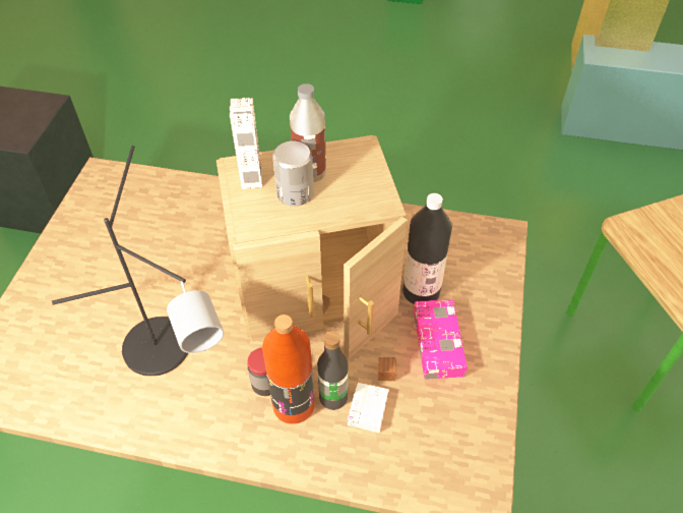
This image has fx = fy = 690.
### quick q: the mug near x=192, y=319 farther from cam than the point at x=569, y=302? Answer yes or no.
no

### Work out how far the bottle near x=289, y=372 is from the camera's viewpoint. In feet, please.
4.1 ft

### Am I right that the point at x=66, y=152 is closer to the camera than the point at x=117, y=487, or not? Answer yes or no.
no

### Is the point at x=464, y=219 in excess of 10 ft from the lens? Answer yes or no.
no

